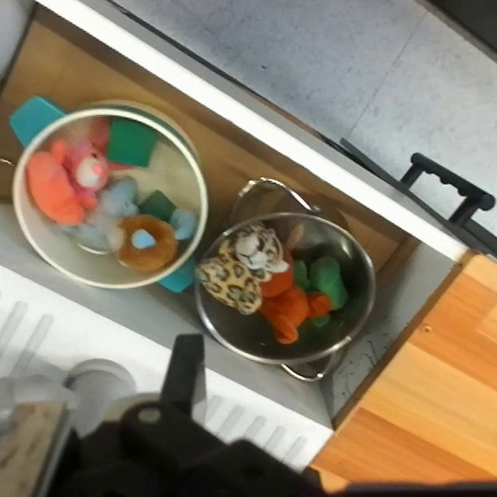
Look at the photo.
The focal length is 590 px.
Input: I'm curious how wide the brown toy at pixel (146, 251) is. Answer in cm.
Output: Just about 3.8 centimetres.
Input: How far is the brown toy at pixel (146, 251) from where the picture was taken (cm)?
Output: It's 39.9 centimetres away.
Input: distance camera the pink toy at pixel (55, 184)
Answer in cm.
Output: I'd estimate 38.3 centimetres.
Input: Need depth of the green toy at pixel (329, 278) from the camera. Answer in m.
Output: I'd say 0.457 metres.
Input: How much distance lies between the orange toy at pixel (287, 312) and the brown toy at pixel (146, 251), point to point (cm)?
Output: Around 11.2 centimetres, point to point.
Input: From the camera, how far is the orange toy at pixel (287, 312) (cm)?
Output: 43.8 centimetres, roughly.
